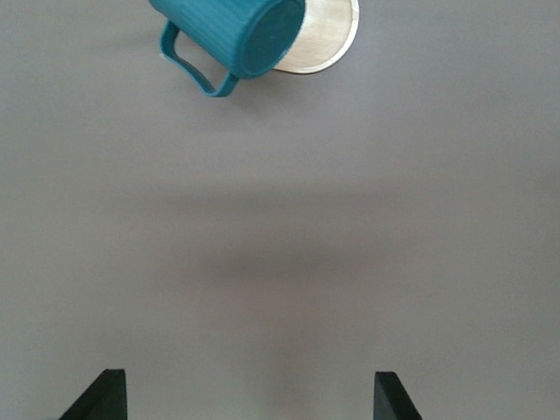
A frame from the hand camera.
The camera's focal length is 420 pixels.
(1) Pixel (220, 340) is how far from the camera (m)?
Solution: Roughly 0.656 m.
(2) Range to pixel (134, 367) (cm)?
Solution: Roughly 67.2 cm.
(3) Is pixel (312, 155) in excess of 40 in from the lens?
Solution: No.
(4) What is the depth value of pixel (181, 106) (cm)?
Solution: Roughly 56.1 cm.
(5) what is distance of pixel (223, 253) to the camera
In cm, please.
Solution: Roughly 61.6 cm.
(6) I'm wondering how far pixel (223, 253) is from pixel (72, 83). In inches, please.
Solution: Roughly 12.0 in.
